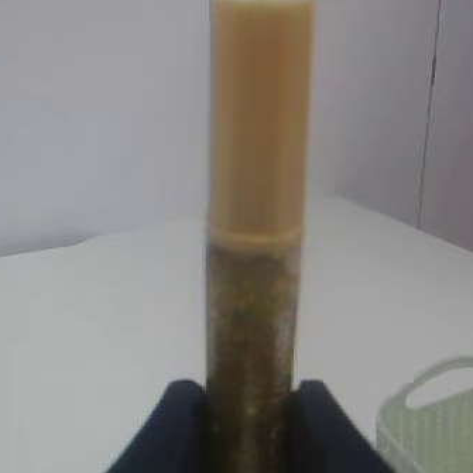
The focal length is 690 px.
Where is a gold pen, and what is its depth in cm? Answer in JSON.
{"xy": [260, 213], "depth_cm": 9.3}
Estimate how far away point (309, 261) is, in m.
0.86
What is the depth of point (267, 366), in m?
0.10
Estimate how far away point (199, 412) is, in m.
0.11
